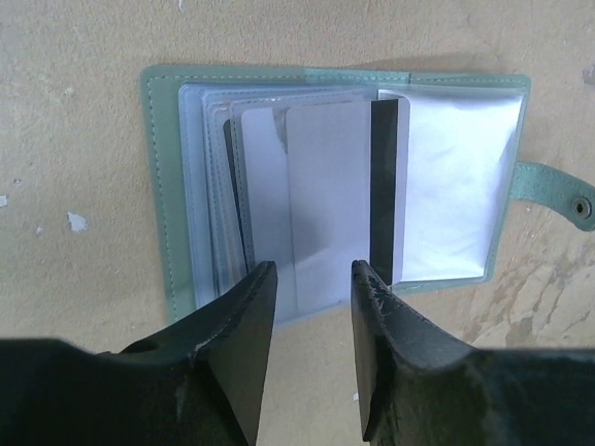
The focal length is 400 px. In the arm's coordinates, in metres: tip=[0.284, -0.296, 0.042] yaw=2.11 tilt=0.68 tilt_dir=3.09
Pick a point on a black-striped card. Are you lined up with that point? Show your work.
Black-striped card: at (330, 188)
Where the gripper would land if it went straight down: (300, 255)
Gap right in the picture ≈ 0.013 m
Gap up in the picture ≈ 0.026 m
Picture right, in the arm's axes = (cos(yaw), sin(yaw)) = (cos(2.11), sin(2.11)) = (-0.513, 0.858)
Picture up, in the arm's axes = (-sin(yaw), cos(yaw)) = (-0.858, -0.513)
Move = gap right × picture right + gap up × picture up = 0.013 × (-0.513, 0.858) + 0.026 × (-0.858, -0.513) = (-0.029, -0.002) m
Goal = tip + move = (0.284, -0.296) + (-0.029, -0.002) = (0.255, -0.298) m
Distance to move = √((-0.029)² + (-0.002)²) = 0.029 m
Lined up (within 0.02 m)? 0.029 ≥ 0.02, so no
